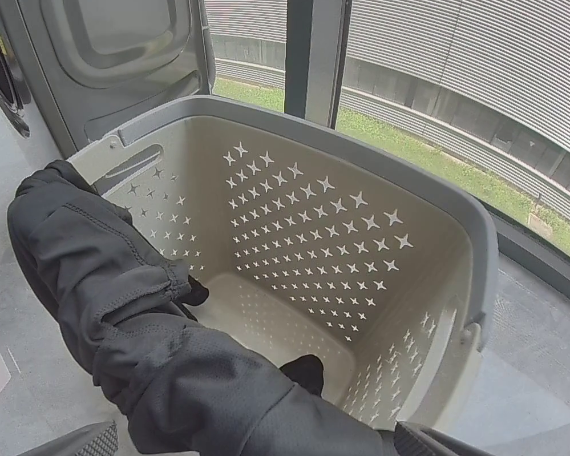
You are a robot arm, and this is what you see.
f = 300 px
[INFO] nearer to lens (the point at (277, 222) / the point at (425, 134)): The point at (277, 222).
[INFO] the point at (413, 147) z-depth: 30.7 inches.
[INFO] the point at (218, 390) distance to camera: 4.9 inches.
[INFO] distance camera to the point at (304, 371): 16.4 inches.
[INFO] nearest to cam (the point at (398, 386)|the point at (38, 390)): The point at (398, 386).
